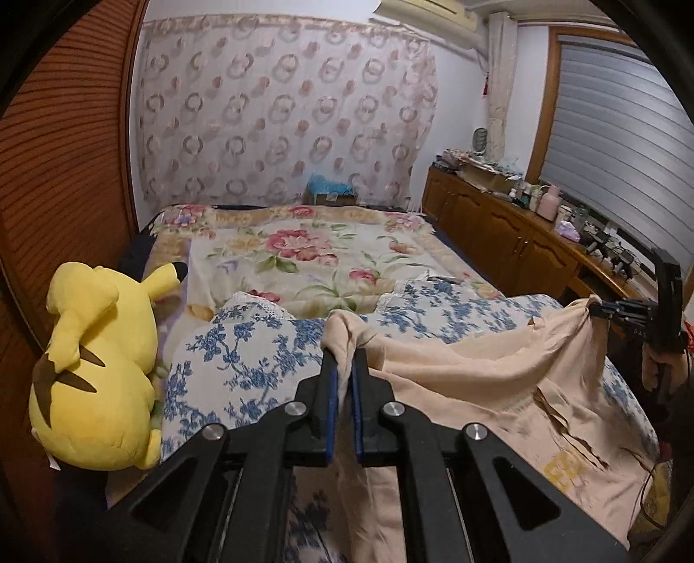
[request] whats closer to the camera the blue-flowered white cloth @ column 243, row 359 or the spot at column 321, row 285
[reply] The blue-flowered white cloth @ column 243, row 359.
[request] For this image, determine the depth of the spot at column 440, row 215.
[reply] ~82 inches.
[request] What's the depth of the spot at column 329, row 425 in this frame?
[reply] ~3 inches.
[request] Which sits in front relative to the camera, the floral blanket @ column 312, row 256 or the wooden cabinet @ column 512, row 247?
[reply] The floral blanket.
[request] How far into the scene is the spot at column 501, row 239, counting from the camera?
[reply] ~58 inches.
